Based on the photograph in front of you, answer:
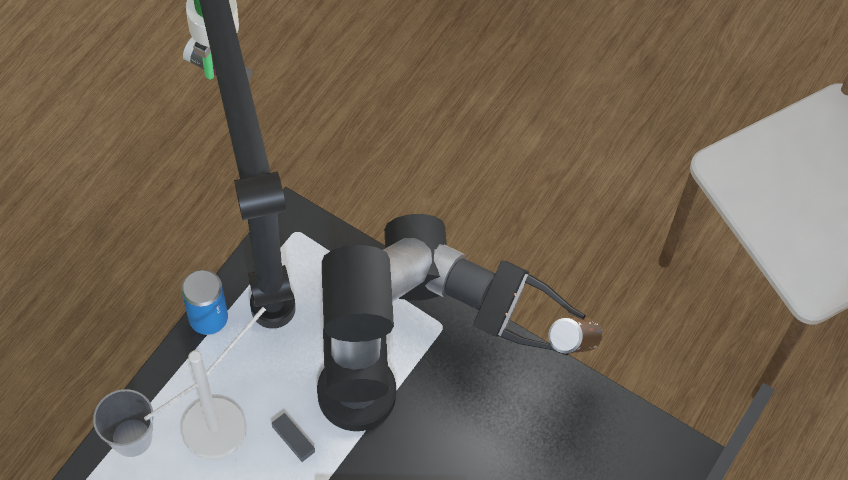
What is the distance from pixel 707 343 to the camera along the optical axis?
358.7 centimetres

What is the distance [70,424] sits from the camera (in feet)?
11.346

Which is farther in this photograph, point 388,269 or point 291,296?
point 291,296

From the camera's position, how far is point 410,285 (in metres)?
2.378

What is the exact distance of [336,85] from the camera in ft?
12.721

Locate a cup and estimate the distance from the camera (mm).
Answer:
(124, 422), 2424 mm

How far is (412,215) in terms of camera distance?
250.7cm

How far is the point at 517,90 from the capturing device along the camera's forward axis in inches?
152.93

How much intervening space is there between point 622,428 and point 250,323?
2.132ft

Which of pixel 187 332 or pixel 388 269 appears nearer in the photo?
pixel 388 269

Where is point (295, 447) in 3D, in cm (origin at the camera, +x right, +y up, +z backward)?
(-20.6, -33.3, -253.2)

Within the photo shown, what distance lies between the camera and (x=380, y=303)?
220.2 cm

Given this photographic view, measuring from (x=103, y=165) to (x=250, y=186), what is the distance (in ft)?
5.429

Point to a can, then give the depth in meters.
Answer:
(575, 335), 2.364 meters

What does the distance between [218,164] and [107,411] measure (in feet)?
4.788

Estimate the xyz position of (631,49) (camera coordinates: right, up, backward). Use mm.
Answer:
(520, 477, -3949)

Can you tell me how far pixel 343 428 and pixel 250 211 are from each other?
0.517m

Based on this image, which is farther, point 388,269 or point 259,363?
point 259,363

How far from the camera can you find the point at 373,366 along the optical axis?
2412 mm
